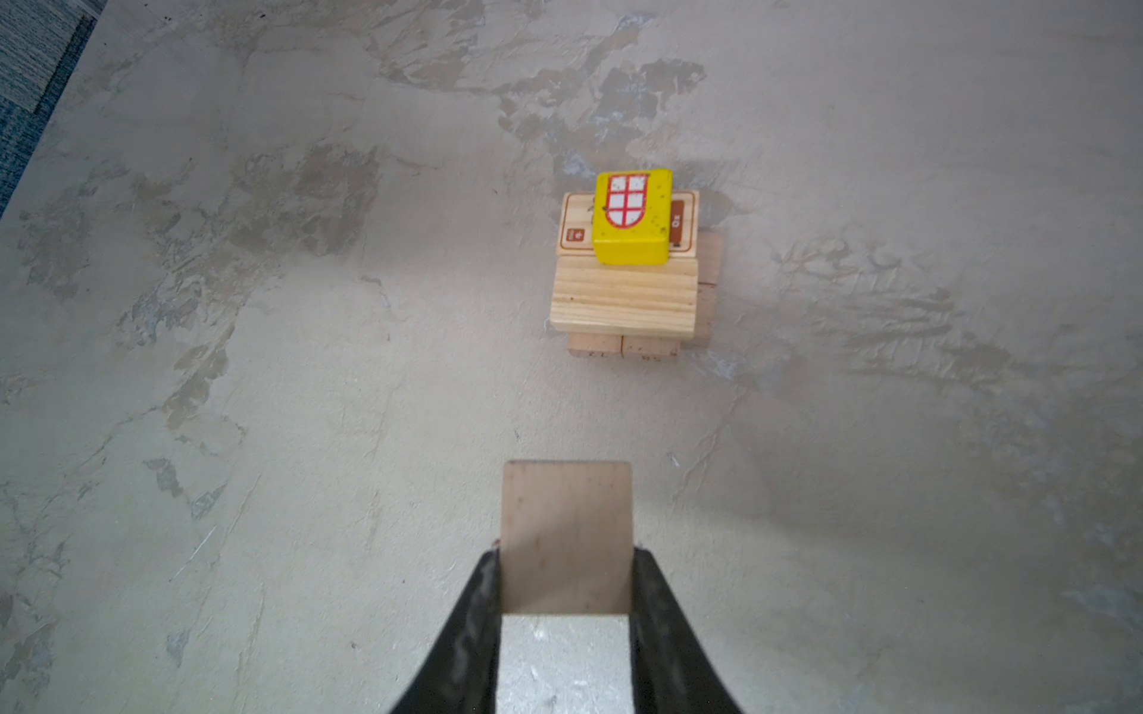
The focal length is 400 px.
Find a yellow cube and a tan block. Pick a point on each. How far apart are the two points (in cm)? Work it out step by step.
Yellow cube: at (633, 194), depth ≈ 15.4 cm
Tan block: at (565, 507), depth ≈ 9.0 cm
Difference across the image ≈ 9.2 cm
Depth difference = 15.4 − 9.0 = 6.4 cm
Distance = √(difference across the image² + depth difference²) = √(9.2² + 6.4²) = 11.2 cm
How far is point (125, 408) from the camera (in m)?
0.282
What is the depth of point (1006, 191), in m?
0.181
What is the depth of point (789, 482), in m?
0.174
